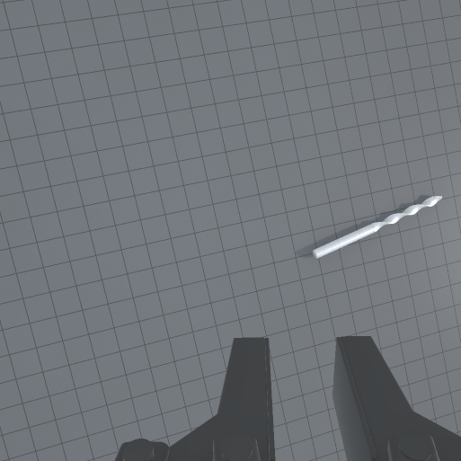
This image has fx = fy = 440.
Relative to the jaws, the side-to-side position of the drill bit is 3.7cm to the right.
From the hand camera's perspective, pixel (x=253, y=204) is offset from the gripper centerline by 1.3cm up.
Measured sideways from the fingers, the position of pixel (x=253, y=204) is 1.1cm to the left.
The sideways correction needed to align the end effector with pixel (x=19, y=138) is 9.4cm to the left.
